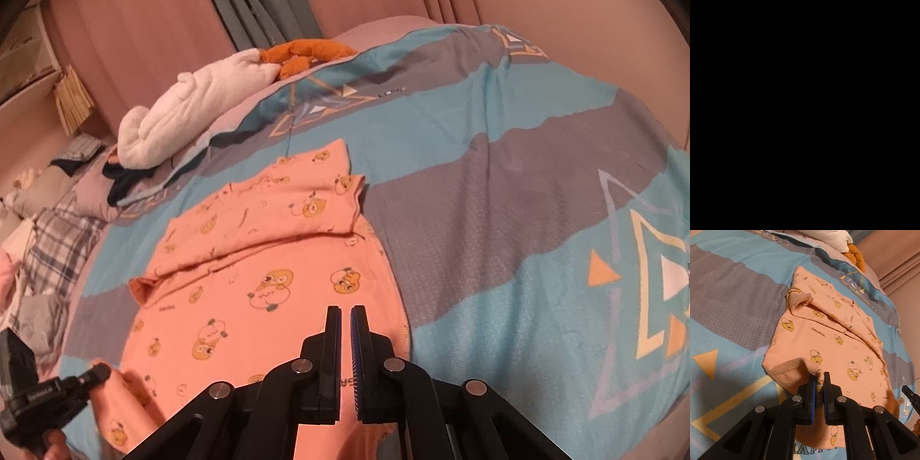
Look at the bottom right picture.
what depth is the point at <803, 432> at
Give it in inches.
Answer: 4.1 inches.
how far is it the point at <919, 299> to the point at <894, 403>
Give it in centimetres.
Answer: 153.2 centimetres.
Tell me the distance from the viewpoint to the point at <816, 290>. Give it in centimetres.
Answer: 28.3 centimetres.
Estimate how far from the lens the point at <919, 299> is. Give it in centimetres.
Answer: 89.4 centimetres.
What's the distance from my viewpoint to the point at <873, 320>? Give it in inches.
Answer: 18.6 inches.
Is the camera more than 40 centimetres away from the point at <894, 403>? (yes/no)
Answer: No.
